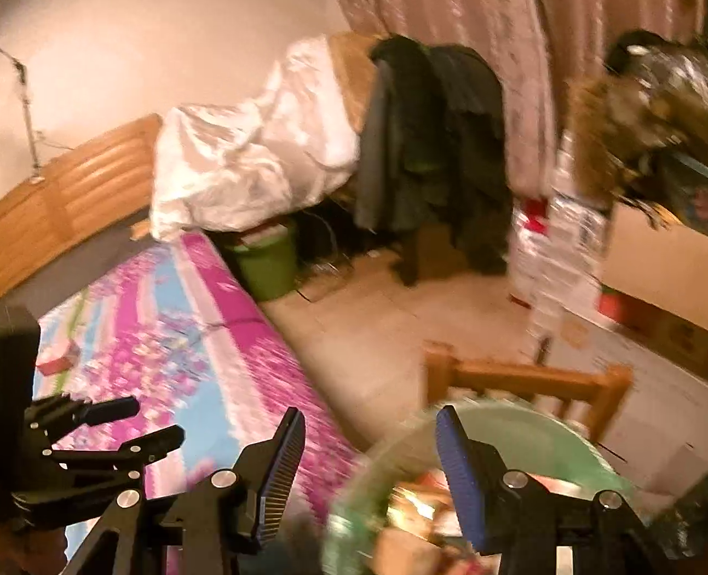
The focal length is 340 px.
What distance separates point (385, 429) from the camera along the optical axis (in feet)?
2.945

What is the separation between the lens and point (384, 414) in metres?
0.942

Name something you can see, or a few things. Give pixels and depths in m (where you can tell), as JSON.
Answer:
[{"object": "green bucket", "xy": [267, 268], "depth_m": 1.446}, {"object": "pale green trash bin", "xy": [563, 437], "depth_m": 0.244}, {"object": "cardboard box", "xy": [700, 295]}, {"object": "white duvet", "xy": [251, 158], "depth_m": 1.337}]

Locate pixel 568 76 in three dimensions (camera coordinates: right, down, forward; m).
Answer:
(0.728, -0.778, 0.835)

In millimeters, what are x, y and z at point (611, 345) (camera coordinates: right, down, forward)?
(476, 92, 483)

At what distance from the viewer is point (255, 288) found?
4.887 feet

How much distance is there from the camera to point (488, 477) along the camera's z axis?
0.073 meters

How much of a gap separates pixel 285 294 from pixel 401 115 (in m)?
0.938

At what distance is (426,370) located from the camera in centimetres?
36.2

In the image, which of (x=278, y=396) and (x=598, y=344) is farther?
(x=598, y=344)

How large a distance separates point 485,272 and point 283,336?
3.159ft

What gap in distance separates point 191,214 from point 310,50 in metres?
1.106

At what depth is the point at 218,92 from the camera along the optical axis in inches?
66.12

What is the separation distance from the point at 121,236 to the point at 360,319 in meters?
1.180

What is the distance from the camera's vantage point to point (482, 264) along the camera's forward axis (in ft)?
5.011

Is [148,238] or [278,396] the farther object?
[148,238]

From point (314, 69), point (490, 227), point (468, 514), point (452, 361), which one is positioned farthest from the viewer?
point (314, 69)

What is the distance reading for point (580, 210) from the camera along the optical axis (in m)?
0.700
